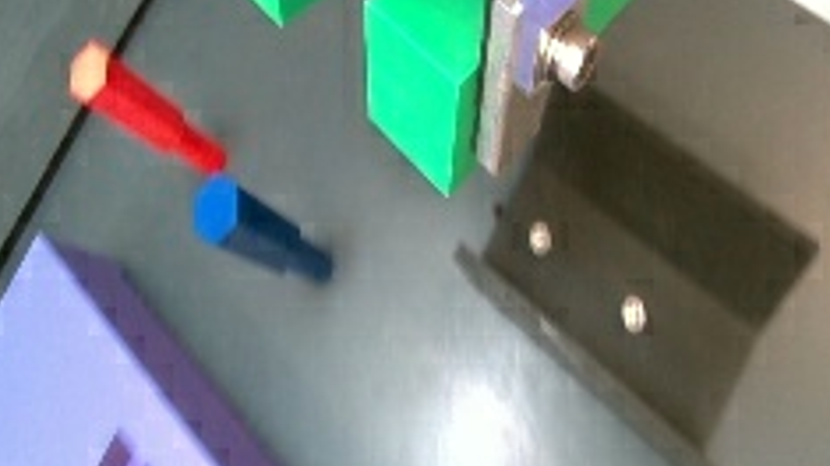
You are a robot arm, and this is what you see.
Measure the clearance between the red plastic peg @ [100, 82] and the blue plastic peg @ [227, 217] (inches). 2.7
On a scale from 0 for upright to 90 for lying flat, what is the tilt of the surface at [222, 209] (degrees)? 88
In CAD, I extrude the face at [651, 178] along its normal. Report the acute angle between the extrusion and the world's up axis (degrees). 50
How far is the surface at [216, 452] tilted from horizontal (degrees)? 89
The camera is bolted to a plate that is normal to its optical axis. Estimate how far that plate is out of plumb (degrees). 71
